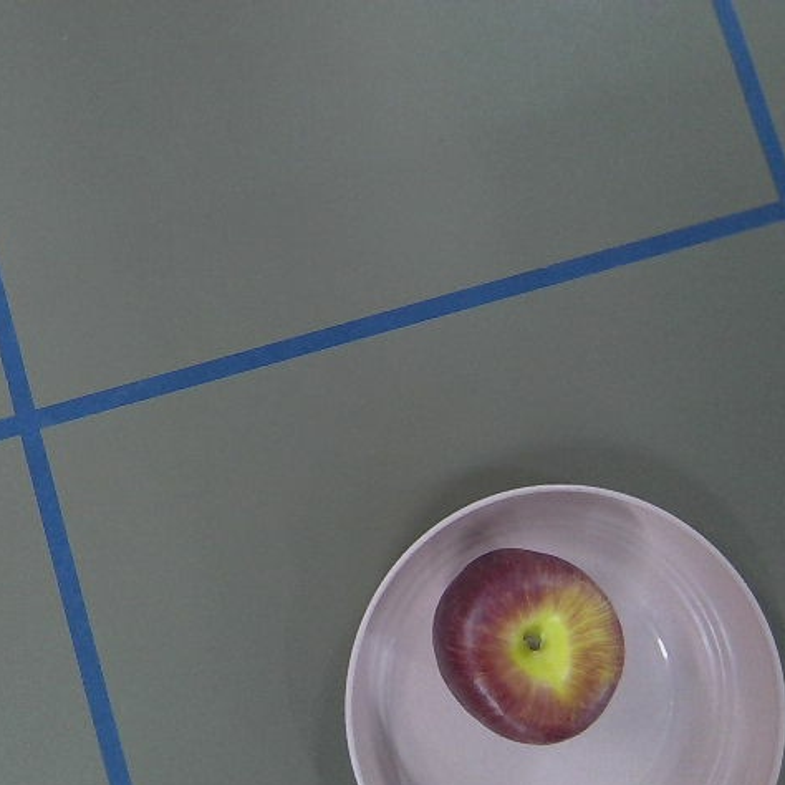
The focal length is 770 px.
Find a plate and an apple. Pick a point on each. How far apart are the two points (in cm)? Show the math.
Plate: pixel (693, 724), depth ≈ 36.6 cm
Apple: pixel (527, 633), depth ≈ 30.6 cm
Difference across the image ≈ 11.5 cm
Depth difference = 36.6 - 30.6 = 6.0 cm
Distance = √(difference across the image² + depth difference²) = √(11.5² + 6.0²) = 13.0 cm
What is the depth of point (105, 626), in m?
0.375
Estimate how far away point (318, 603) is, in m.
0.376
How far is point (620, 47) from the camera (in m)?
0.401
